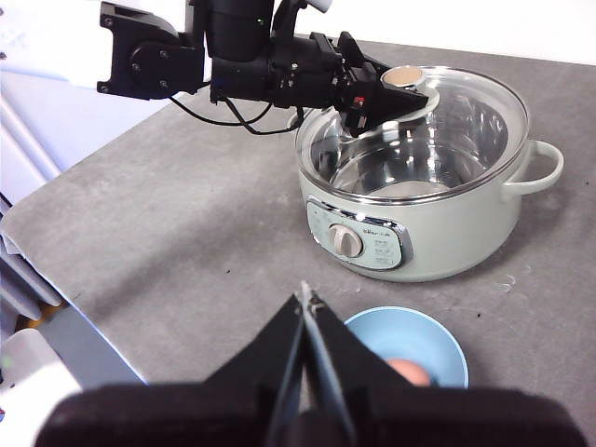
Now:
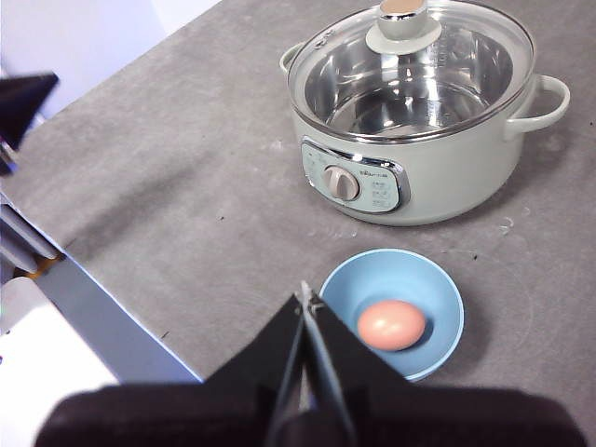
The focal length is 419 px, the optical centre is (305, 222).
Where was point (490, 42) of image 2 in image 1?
[485, 107]
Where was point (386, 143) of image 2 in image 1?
[388, 204]
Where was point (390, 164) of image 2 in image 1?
[392, 224]
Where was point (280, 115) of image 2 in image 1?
[287, 170]
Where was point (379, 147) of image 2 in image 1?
[381, 208]
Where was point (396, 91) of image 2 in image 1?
[397, 151]
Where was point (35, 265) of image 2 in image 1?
[39, 312]
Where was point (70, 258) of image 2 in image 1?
[77, 310]
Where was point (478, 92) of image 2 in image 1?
[476, 154]
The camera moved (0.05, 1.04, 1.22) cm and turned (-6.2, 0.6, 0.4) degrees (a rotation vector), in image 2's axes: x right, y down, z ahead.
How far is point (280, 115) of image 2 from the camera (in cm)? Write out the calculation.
Same point in image 1: (287, 170)
Lens distortion: small
Corrected for the turn = (287, 170) rotated by (6.2, -0.6, -0.4) degrees = (282, 123)
Disparity in y = 123 − 115 = 8 px, too small to triangulate
Depth ≈ 64.3 cm
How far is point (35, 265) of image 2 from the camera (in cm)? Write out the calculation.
Same point in image 1: (39, 312)
Lens distortion: small
Corrected for the turn = (39, 312) rotated by (6.2, -0.6, -0.4) degrees = (38, 268)
Disparity in x = 38 − 35 = 3 px, too small to triangulate
Depth ≈ 165.6 cm
